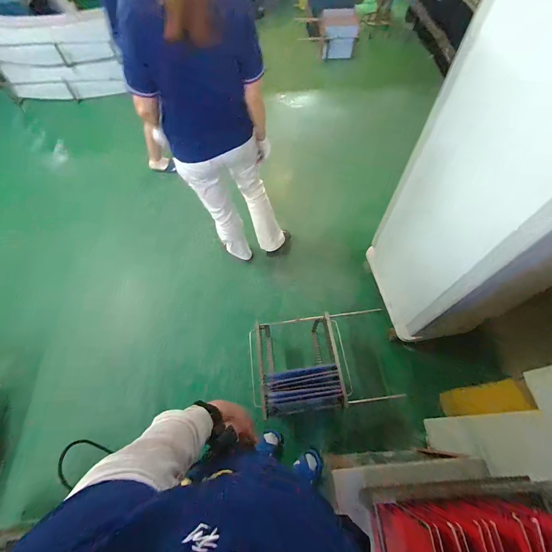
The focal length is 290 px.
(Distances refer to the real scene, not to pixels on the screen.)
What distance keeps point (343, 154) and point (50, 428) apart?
7.512ft

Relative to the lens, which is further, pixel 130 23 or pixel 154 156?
pixel 154 156

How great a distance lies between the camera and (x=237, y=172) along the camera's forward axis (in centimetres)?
135.4

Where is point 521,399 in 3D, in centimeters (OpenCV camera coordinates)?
(88.1, 44.2, 104.7)

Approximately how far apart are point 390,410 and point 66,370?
176.4 cm

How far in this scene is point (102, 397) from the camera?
160.7 centimetres

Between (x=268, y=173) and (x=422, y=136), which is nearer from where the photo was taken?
(x=422, y=136)

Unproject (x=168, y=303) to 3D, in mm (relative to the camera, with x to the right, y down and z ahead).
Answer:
(-674, 172, 1801)

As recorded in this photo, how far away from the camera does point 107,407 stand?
157.5 cm

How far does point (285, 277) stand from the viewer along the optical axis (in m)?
1.882

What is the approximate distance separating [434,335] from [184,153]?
1453mm

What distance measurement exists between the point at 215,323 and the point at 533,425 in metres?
1.433

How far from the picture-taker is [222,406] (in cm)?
68.8

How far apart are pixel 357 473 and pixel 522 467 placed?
1.441ft

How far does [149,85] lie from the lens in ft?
3.015

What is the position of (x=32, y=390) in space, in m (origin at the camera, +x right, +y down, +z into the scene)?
(-1.337, 0.627, 1.582)

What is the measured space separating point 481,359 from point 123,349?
1915 mm

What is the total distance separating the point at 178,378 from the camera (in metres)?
1.637

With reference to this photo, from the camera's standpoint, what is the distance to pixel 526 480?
2.495 ft

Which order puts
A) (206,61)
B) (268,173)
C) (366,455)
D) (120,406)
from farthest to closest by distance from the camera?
(268,173), (120,406), (366,455), (206,61)

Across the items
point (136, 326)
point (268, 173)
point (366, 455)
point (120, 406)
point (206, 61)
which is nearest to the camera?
point (206, 61)

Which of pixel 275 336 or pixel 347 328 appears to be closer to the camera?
pixel 275 336

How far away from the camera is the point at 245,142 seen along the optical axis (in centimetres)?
122.9
